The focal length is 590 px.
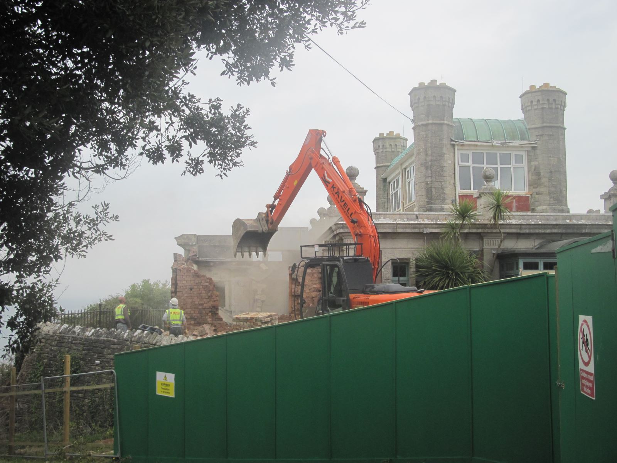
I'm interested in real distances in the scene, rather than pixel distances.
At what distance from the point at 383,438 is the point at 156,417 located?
4.50 meters

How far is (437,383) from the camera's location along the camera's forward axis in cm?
675

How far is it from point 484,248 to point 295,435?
39.2 feet

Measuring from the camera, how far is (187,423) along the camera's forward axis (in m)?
9.59

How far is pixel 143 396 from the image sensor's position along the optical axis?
10.3 metres

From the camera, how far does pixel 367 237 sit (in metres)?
11.4

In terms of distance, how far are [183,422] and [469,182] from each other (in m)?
20.2

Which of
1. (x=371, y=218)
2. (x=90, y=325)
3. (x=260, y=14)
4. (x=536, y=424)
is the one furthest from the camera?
(x=90, y=325)

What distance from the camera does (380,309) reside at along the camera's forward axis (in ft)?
24.1

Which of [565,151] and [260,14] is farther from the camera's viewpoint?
[565,151]

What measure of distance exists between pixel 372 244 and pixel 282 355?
3.73 m

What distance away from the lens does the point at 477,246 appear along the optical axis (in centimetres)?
1852

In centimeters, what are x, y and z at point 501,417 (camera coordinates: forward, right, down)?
(605, 199, 193)

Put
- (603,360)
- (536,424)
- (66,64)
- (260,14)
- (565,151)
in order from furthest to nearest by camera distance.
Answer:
(565,151)
(260,14)
(66,64)
(536,424)
(603,360)

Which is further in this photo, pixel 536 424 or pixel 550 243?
pixel 550 243

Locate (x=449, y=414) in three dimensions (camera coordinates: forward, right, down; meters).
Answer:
(6.63, 1.60, 2.07)

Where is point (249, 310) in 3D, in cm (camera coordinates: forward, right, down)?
(2609, -262, 353)

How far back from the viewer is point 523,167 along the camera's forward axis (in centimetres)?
2742

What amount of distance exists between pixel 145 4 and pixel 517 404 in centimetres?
574

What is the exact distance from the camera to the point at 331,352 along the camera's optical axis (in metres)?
7.85

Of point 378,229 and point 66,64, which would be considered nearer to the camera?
point 66,64

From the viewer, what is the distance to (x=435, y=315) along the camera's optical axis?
675 cm

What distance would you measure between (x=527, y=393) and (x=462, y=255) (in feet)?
36.6
